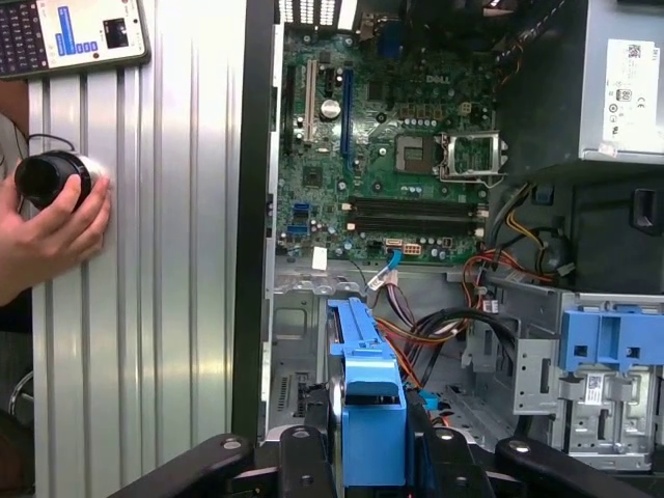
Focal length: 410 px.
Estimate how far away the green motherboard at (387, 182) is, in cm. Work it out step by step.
Physical size ≈ 21.8 cm
Endpoints: (383, 259), (394, 60)
Size in pixels = √((394 − 383)² + (259 − 60)²) = 199 px
Distance from the camera = focal length × physical size / size in pixels = 410 × 21.8 / 199 = 44.9 cm
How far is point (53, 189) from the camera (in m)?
0.41
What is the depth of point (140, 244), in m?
0.46
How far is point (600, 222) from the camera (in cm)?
42.7
